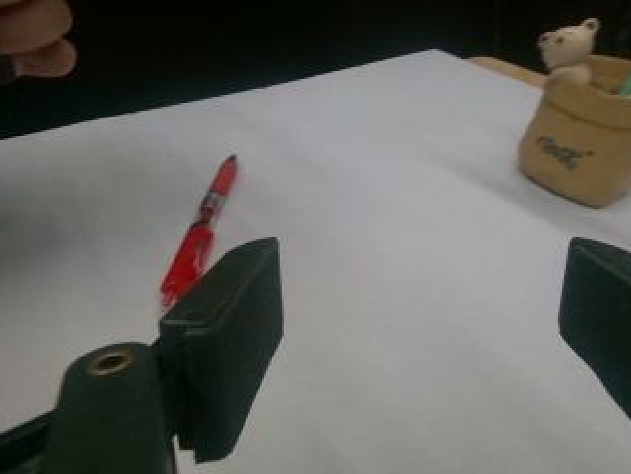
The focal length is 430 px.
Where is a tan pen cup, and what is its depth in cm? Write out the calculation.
Position in the image: (594, 131)
Opposite edges: (562, 193), (628, 61)
Size in the image = √((628 - 562)² + (193 - 61)²) = 148 px
Real size ≈ 9.8 cm
Distance = focal length · real size / size in the image = 430 · 9.8 / 148 = 28.5 cm
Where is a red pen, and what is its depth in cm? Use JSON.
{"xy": [190, 259], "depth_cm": 22.7}
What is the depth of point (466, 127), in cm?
38.9
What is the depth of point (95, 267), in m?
0.230
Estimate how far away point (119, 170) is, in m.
0.310
